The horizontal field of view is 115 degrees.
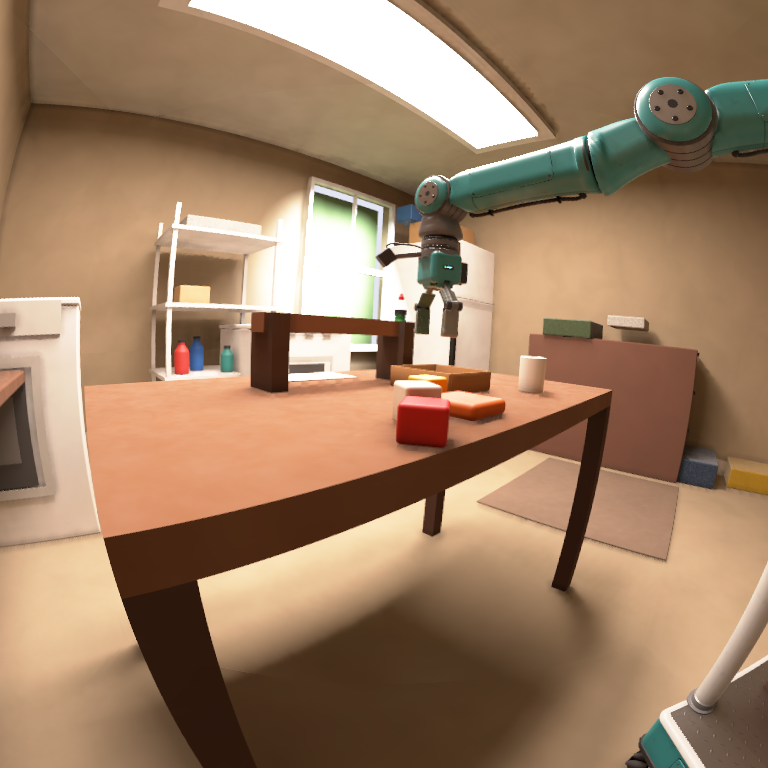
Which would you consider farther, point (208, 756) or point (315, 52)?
point (315, 52)

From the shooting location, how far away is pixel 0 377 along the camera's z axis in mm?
791

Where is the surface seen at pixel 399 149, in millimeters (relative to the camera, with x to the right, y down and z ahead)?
(142, -2146, 3044)

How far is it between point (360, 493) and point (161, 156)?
125.66 inches

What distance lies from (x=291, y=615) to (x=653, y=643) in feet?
3.854

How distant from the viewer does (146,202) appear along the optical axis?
7.473 feet

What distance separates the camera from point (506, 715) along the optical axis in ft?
2.146

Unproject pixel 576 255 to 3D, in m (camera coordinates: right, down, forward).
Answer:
(1.751, -1.169, 3.039)

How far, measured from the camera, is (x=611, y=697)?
25.19 inches

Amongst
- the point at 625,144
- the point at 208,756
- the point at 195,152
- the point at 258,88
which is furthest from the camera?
the point at 195,152

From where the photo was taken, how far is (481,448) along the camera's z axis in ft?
1.584

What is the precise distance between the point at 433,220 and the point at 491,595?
47.78 inches

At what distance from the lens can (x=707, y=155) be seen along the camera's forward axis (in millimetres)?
288

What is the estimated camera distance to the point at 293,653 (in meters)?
0.867

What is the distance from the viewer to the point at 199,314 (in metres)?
2.765

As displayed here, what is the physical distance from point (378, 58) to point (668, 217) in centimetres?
257.9

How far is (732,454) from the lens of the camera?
212.7 cm

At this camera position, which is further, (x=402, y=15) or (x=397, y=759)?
(x=402, y=15)

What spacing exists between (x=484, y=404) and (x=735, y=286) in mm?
3098

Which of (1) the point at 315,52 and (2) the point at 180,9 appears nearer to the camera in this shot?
(2) the point at 180,9

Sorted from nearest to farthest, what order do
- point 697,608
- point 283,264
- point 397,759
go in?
point 397,759
point 697,608
point 283,264

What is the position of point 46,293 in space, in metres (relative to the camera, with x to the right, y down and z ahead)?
(-2.344, -0.629, 1.869)

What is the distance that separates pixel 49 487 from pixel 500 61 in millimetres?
3154
